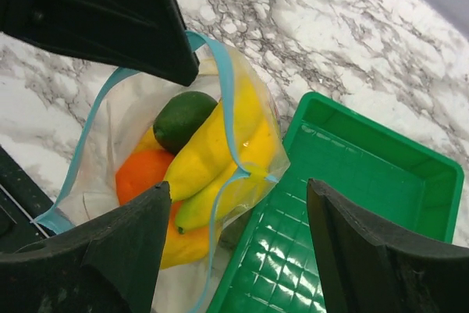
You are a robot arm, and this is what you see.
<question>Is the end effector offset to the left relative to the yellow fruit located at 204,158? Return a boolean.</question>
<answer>false</answer>
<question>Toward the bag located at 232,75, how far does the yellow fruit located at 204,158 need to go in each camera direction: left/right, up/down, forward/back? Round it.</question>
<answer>right 1 inch, then up 2 inches, then back 2 inches</answer>
